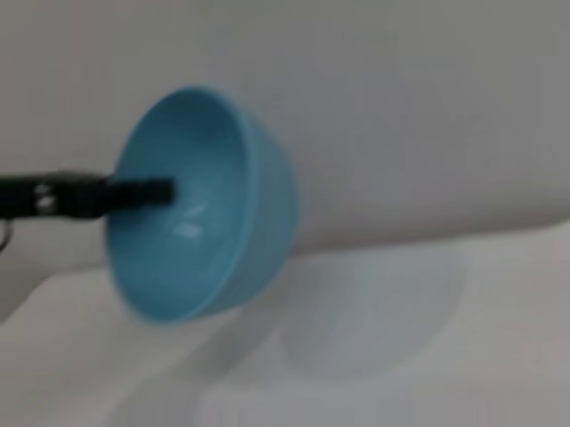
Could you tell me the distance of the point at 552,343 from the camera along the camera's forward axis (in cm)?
32.4

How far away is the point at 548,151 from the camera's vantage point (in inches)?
16.35

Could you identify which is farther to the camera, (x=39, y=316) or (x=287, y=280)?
(x=39, y=316)

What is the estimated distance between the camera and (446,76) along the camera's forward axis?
0.398 m

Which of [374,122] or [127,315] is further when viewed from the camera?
[127,315]

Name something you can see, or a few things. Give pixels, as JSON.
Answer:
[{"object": "blue bowl", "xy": [200, 205]}]

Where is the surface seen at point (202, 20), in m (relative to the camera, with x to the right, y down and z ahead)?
(-0.071, -0.156, 0.437)

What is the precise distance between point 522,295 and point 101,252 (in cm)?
59.2

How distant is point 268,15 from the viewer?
1.346 ft

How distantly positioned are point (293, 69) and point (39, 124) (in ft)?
1.100

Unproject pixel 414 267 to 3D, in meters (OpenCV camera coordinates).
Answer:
(0.100, 0.043, 0.437)

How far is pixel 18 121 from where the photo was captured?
621 millimetres

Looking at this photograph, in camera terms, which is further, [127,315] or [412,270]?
[127,315]

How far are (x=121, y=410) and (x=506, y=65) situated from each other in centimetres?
42.2

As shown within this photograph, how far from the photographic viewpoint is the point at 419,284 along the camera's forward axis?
0.420 metres

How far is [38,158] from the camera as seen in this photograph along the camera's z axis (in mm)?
660

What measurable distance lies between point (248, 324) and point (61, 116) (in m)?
0.311

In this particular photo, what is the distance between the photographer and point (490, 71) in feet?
1.264
